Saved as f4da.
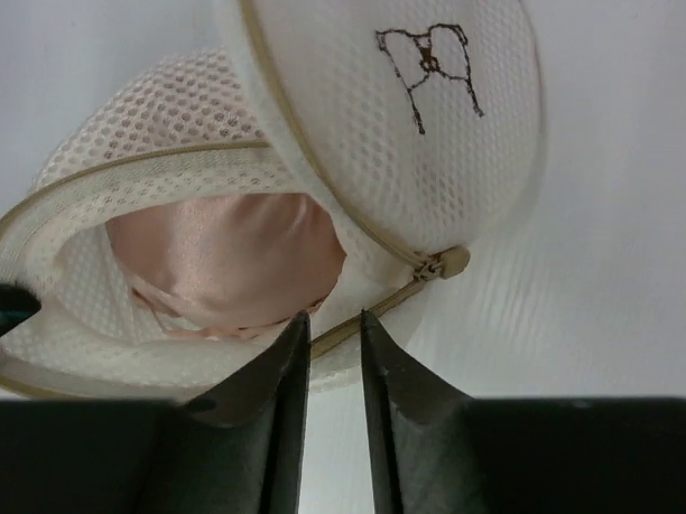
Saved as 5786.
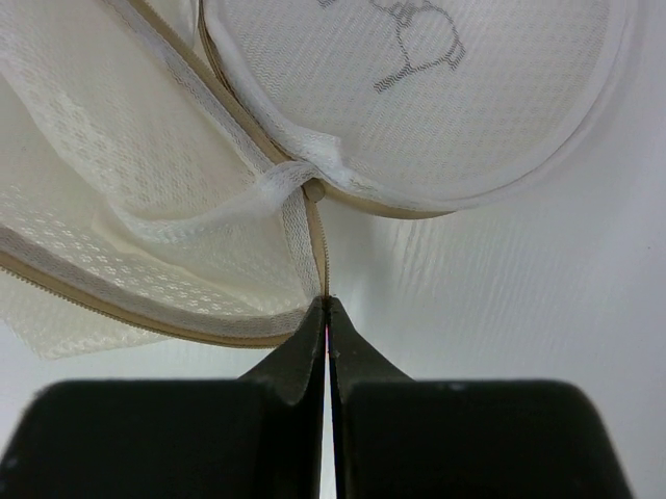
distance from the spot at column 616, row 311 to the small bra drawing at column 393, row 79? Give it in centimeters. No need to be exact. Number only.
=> 15
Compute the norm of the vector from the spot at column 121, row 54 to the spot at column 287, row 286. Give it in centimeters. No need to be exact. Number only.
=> 11
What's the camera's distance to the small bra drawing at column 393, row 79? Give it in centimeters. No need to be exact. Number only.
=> 17
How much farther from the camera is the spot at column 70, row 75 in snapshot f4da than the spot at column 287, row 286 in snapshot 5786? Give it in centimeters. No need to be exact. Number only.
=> 11
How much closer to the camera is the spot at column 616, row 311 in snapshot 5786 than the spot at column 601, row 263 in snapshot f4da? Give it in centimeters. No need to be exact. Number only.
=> 3
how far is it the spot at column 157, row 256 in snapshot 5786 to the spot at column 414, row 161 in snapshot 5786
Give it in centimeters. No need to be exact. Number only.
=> 11
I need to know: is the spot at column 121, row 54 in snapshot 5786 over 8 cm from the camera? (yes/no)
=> yes
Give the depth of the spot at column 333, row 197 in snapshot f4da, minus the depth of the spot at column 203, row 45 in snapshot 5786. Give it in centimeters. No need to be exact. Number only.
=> -3
